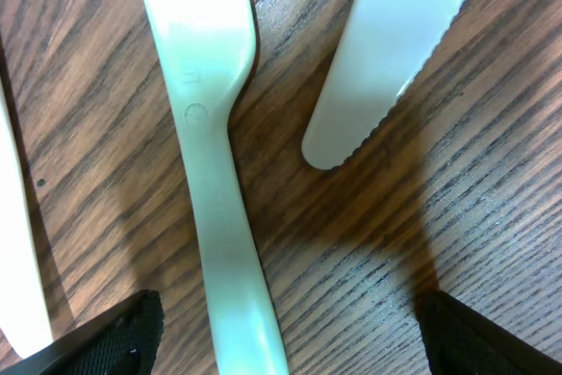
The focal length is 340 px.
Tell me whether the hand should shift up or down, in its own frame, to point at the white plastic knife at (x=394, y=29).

Up

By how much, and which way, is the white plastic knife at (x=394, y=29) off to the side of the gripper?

Right by 2 cm

